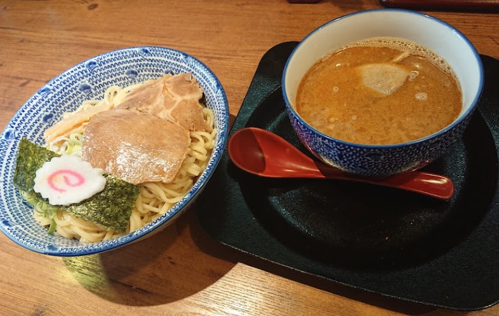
estimated depth of point 154,262: 0.366 metres
distance from point 283,165 to the chashu pork slice located at 134,145: 0.111 metres
point 465,212 → the red plastic spoon located at 300,165 length: 0.115 metres
the chashu pork slice located at 134,145 distance from viewpoint: 0.374 metres
depth reading for the red plastic spoon: 0.366 metres
